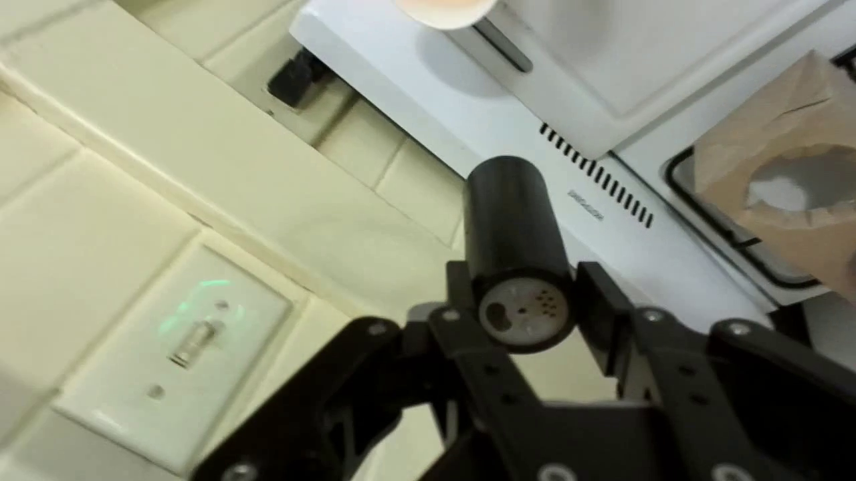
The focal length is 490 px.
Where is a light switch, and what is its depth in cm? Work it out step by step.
Pixel: (147, 393)
Endpoints: (121, 321), (232, 392)
Apparent span = sqrt((232 - 121)^2 + (392 - 321)^2) = 132 px
Actual span ≈ 7.9 cm
Distance from the camera = focal length * actual span / apparent span = 490 * 7.9 / 132 = 29.3 cm
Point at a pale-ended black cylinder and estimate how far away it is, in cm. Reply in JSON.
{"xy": [518, 266], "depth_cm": 15.2}
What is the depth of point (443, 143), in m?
0.434
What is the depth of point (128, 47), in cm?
33.9
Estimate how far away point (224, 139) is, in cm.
35.2
